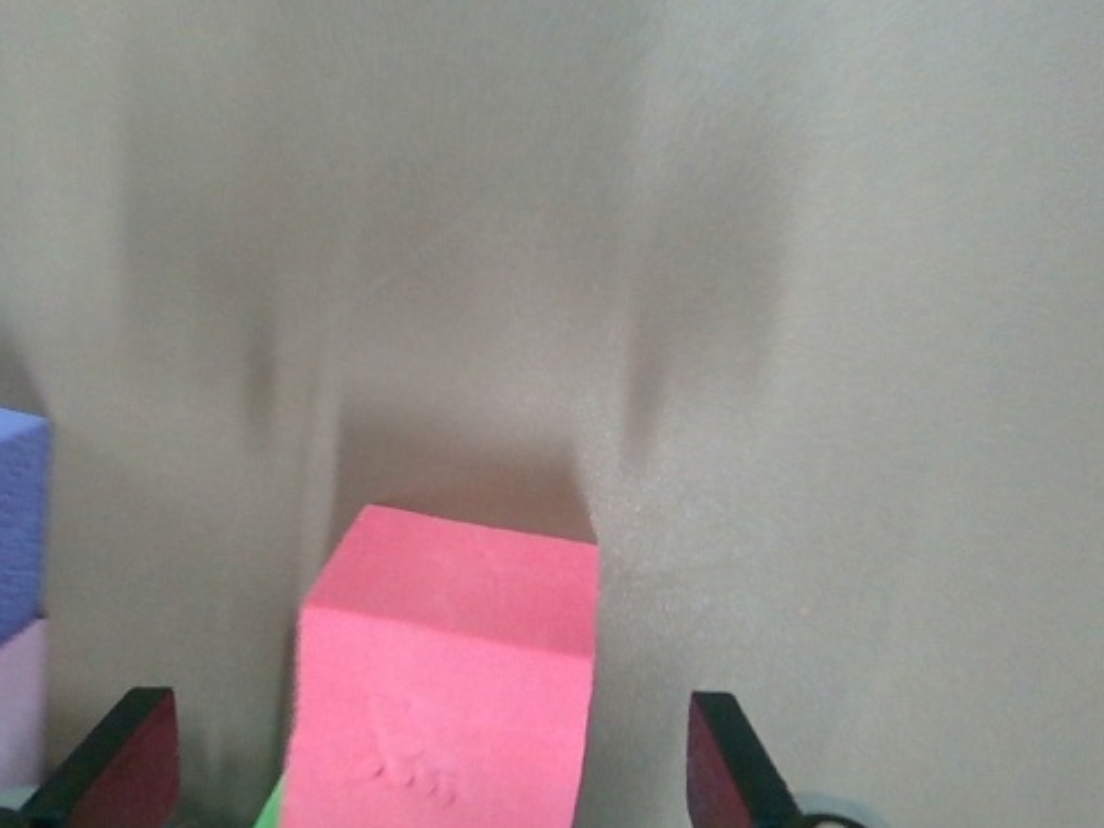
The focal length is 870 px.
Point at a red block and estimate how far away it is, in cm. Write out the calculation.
Pixel: (447, 633)
Edges: (299, 678), (584, 729)
Size in the image = sqrt((584 - 299)**2 + (729 - 678)**2) = 290 px
True size ~ 5.8 cm
Depth = focal length * true size / size in the image = 870 * 5.8 / 290 = 17.4 cm
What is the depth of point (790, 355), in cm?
20.8
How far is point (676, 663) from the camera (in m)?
0.229
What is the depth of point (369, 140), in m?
0.206
